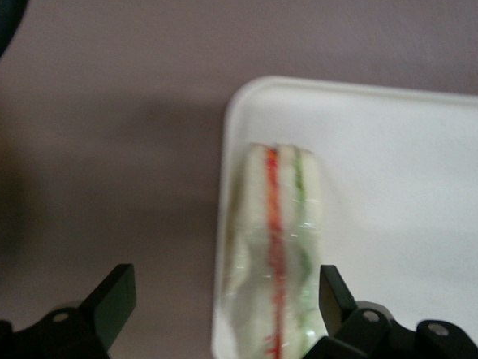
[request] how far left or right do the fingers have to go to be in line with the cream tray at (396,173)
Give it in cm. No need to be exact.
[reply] right: 12 centimetres
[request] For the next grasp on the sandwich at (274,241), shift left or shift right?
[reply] right
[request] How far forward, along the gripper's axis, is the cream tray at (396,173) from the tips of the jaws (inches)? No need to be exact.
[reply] 3 inches
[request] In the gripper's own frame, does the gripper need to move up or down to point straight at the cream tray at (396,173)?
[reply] up
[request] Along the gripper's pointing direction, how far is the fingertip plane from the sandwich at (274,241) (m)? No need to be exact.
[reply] 0.02 metres
